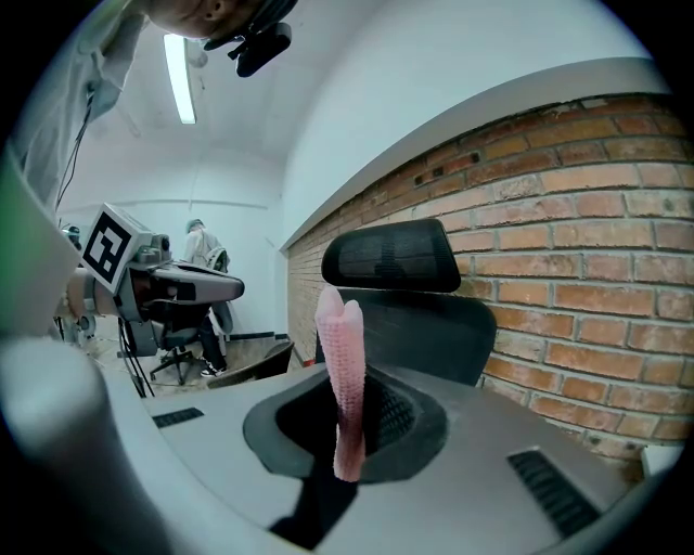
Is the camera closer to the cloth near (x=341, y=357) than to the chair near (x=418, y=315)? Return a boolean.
True
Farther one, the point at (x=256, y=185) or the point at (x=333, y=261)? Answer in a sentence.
It would be the point at (x=256, y=185).
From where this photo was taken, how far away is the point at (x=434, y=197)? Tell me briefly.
Approximately 45.9 centimetres.
